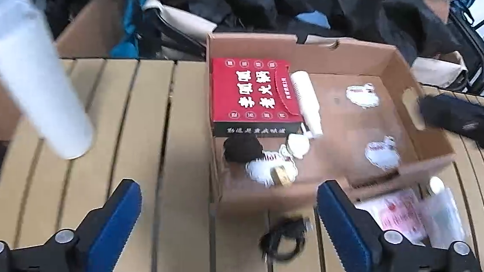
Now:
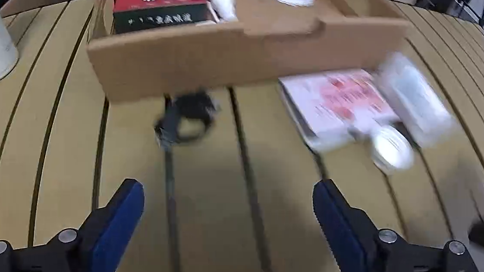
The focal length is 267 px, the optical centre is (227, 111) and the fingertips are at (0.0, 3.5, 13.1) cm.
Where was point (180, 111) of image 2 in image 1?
[282, 231]
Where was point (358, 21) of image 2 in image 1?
[422, 165]
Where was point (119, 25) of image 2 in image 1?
[218, 132]
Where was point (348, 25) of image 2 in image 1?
[415, 171]
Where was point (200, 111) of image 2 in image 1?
[296, 234]
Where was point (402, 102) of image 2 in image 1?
[432, 223]
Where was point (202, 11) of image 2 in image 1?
[296, 127]
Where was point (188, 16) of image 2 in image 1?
[283, 130]
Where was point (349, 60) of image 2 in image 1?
[404, 184]
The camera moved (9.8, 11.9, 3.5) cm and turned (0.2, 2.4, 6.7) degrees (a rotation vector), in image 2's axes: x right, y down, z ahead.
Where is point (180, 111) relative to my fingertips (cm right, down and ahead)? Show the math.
Same point in image 1: (282, 231)
Lens distortion: too large to triangulate
Depth ≈ 21.6 cm
Right of the camera = (x - centre x) × depth / focal length = (180 - 227) × 21.6 / 267 = -3.8 cm
Down from the camera = (y - centre y) × depth / focal length = (111 - 111) × 21.6 / 267 = 0.0 cm
From the fingertips = (right, down, depth) - fingertips = (-3.8, 0.0, 21.6) - (0.0, 3.5, 13.1) = (-3.8, -3.5, 8.5) cm
Between the fingers? no
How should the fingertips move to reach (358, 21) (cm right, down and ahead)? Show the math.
Same point in image 1: (422, 165)
Lens distortion: too large to triangulate
Depth ≈ 20.9 cm
Right of the camera ≈ 11.8 cm
Down from the camera ≈ -8.1 cm
From the fingertips = (right, down, depth) - fingertips = (11.8, -8.1, 20.9) - (0.0, 3.5, 13.1) = (11.8, -11.6, 7.8) cm
Between the fingers? no
